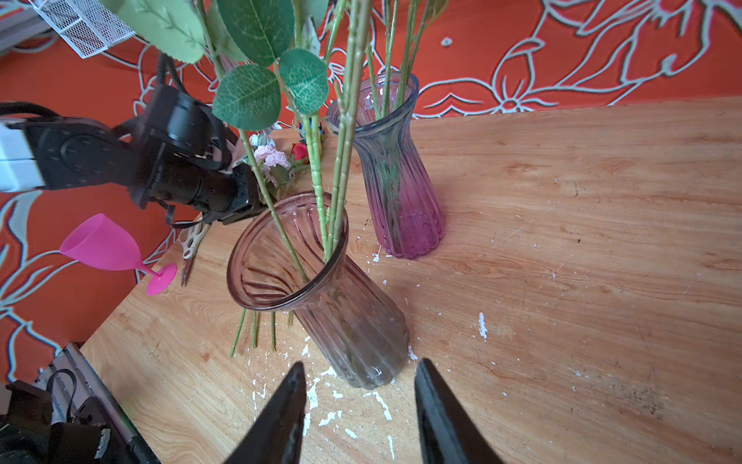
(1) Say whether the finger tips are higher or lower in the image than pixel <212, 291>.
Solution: lower
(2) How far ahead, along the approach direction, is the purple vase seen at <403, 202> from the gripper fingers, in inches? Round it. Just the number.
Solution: 10
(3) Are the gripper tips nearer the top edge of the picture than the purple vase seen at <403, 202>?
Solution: no
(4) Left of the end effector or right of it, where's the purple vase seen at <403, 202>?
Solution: right
